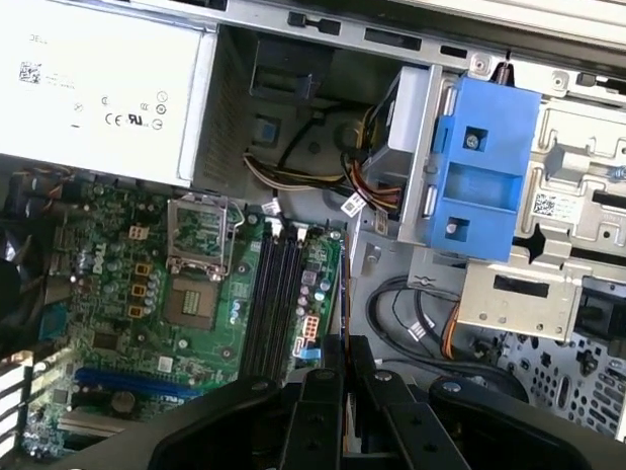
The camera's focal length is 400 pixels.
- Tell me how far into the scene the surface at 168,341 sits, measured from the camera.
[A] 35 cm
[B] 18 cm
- A
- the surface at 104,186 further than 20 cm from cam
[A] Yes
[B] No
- A
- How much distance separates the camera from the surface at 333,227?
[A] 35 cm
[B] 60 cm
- A
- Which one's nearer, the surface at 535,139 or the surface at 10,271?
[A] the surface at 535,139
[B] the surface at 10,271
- A
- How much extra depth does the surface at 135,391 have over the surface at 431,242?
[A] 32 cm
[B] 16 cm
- B
